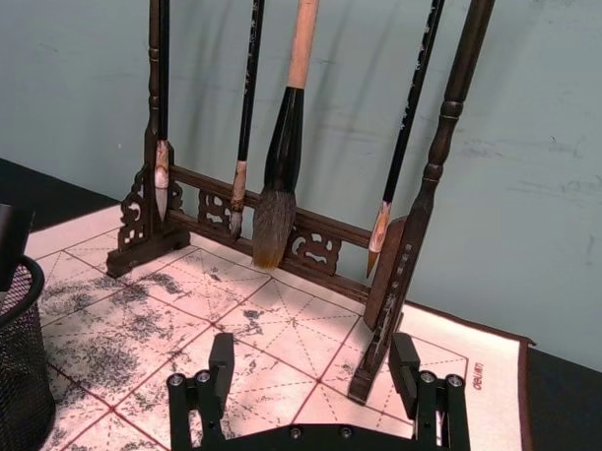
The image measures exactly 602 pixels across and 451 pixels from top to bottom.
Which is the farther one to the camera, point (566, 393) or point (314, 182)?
point (314, 182)

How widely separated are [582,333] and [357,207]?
23.8 cm

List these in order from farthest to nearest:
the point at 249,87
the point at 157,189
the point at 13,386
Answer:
the point at 157,189
the point at 249,87
the point at 13,386

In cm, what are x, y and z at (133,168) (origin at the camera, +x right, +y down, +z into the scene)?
(-22.8, -7.7, 52.1)

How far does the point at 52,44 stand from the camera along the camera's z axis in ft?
1.679

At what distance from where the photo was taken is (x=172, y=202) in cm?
38.1

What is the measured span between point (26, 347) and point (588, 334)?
0.435 meters

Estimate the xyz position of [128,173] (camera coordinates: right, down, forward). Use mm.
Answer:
(-237, -71, 527)

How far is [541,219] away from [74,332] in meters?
0.401

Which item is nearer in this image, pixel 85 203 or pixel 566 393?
pixel 566 393

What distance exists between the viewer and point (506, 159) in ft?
1.122

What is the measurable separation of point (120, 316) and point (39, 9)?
1.473 feet

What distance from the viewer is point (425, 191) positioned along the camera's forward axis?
258mm

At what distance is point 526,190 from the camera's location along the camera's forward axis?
0.343 m

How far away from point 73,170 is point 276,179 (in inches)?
16.98

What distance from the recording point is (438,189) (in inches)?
14.65

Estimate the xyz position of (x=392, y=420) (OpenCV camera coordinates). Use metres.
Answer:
(0.063, 0.135, 0.268)

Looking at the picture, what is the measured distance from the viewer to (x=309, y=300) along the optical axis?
15.09 inches

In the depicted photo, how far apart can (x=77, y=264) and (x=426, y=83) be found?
375 mm

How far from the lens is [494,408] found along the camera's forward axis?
0.952 feet

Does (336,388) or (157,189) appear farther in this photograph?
(157,189)

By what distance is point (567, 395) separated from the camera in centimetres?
31.4

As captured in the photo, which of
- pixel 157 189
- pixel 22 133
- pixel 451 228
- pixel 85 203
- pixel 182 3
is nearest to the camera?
pixel 157 189
